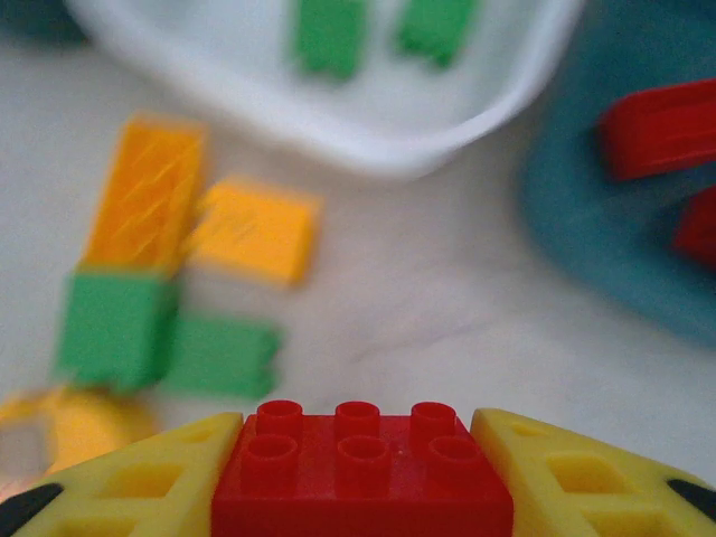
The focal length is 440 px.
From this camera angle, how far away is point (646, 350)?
7.46 inches

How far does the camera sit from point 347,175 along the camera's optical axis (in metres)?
0.198

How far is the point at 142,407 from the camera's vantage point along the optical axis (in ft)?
0.577

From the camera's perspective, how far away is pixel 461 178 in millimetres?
200

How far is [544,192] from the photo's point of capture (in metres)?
0.196

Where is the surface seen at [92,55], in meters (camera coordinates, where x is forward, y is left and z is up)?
(0.204, 0.122, 0.101)

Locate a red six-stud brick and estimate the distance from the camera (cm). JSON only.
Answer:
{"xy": [361, 476], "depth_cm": 6.3}

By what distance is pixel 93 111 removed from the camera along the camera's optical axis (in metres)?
0.200

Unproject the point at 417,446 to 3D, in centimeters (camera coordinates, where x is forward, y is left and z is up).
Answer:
(7.8, -1.2, -3.1)

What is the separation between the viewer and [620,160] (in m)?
0.193

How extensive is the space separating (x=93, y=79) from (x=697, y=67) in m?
0.287

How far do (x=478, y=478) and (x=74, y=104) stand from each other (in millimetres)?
226

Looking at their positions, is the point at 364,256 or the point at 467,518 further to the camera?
the point at 364,256

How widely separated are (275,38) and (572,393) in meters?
0.207

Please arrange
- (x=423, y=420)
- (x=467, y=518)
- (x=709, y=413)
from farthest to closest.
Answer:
(x=709, y=413) → (x=423, y=420) → (x=467, y=518)

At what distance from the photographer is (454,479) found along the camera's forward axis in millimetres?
65

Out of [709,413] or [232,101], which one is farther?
[709,413]

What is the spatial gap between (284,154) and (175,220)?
0.190ft
